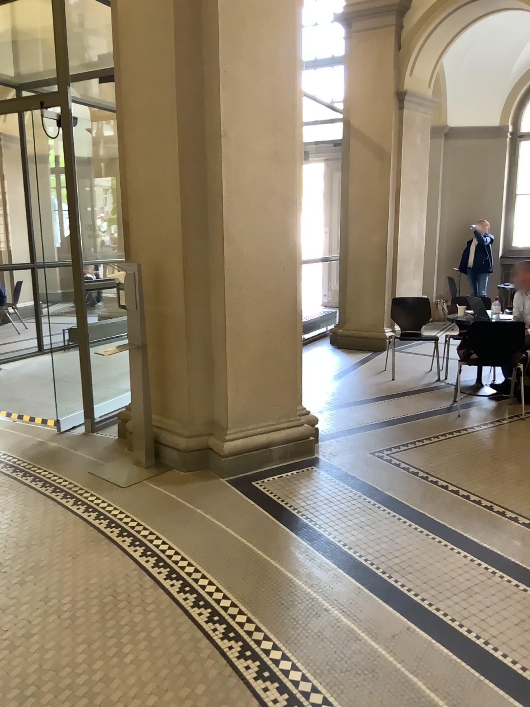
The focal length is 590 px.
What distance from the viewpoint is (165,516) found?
10.5ft

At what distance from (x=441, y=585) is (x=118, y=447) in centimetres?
253

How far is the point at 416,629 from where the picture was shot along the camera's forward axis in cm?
229

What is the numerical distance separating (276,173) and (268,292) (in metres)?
0.74

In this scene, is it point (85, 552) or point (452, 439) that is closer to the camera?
point (85, 552)

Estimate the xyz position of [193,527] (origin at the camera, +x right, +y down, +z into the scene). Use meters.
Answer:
(-0.38, 0.92, 3.09)

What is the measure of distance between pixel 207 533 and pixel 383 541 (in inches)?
35.3

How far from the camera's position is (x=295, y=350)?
398 centimetres

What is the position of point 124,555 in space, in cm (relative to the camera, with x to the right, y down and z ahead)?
(-68, 98, 283)

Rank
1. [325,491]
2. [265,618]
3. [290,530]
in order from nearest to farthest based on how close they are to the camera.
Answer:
[265,618] < [290,530] < [325,491]

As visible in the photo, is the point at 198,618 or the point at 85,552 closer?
the point at 198,618

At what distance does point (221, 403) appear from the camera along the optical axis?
3777 mm

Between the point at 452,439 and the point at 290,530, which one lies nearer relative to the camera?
the point at 290,530

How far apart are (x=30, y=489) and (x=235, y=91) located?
8.78 feet

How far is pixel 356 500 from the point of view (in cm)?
340

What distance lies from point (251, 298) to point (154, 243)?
0.74 meters

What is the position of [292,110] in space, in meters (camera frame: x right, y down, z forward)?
(0.16, -1.48, 3.62)

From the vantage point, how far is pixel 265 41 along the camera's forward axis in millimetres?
3449

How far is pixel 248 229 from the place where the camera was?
363 centimetres

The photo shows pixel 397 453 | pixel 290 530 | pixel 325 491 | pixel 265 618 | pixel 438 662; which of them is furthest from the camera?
pixel 397 453

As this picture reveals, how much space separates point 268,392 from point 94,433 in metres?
1.54

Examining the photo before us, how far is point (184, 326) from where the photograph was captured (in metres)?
3.81

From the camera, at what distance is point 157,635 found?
2268 millimetres
